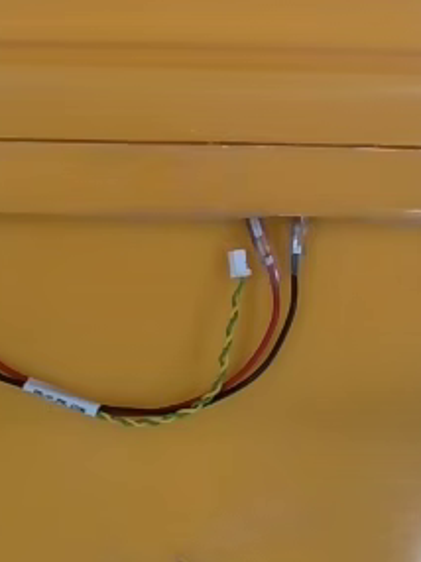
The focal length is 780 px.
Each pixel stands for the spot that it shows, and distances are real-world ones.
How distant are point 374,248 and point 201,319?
5.7 cm

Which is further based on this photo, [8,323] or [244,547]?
[244,547]

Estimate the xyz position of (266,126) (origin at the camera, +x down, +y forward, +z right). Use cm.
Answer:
(-3.2, 16.2, 1.1)

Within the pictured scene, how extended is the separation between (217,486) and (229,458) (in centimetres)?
1.1

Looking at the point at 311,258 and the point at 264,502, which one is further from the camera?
the point at 264,502

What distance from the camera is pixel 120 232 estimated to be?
23.0 cm

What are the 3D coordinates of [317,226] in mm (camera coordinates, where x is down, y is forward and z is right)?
(-16, 236, 32)

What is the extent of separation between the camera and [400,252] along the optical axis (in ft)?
0.795

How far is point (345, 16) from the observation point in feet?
0.722

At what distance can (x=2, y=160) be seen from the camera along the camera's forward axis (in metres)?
0.157

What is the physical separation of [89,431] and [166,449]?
1.00 inches

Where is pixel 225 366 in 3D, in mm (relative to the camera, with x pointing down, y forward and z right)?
(27, 245, 4)

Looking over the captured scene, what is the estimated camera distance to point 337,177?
0.167m

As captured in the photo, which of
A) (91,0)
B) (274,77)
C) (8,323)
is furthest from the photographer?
(8,323)

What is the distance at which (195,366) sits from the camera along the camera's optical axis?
0.801 ft

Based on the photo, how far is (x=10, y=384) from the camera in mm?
236

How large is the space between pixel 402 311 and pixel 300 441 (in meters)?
0.053

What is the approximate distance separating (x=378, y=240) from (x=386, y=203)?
0.072 meters

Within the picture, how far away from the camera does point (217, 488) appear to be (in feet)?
0.844

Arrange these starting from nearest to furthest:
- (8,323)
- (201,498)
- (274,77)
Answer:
(274,77), (8,323), (201,498)

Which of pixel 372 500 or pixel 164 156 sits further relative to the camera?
pixel 372 500

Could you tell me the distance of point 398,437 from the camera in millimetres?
260

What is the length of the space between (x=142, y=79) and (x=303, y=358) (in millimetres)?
120
